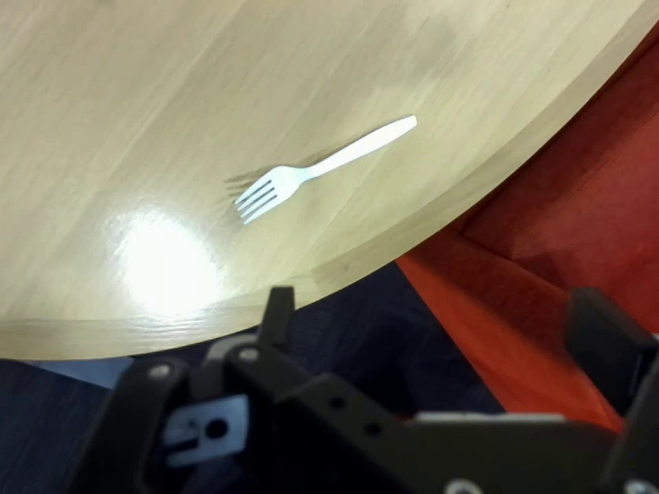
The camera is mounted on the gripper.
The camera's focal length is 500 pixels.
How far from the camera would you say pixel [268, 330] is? ~128mm.
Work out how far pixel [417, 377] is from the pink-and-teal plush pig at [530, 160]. Not found.
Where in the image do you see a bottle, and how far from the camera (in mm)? Not in this picture.
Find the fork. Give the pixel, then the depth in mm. [336, 159], 380mm
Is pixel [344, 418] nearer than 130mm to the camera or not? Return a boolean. True
